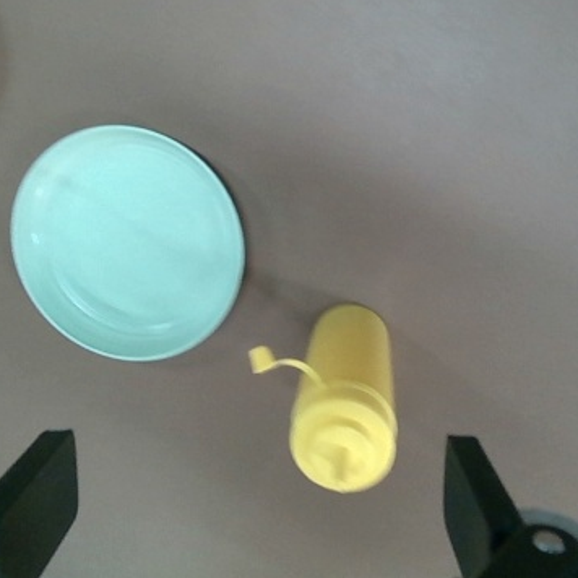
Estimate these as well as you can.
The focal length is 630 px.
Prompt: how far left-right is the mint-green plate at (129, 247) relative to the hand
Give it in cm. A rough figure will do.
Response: 14 centimeters left

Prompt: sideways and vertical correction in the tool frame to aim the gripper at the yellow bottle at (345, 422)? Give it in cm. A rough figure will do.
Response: 3 centimeters right, 8 centimeters down

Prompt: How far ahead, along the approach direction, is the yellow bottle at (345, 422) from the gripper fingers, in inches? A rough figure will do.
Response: 8 inches

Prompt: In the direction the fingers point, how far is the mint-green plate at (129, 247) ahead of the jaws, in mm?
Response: 373 millimeters

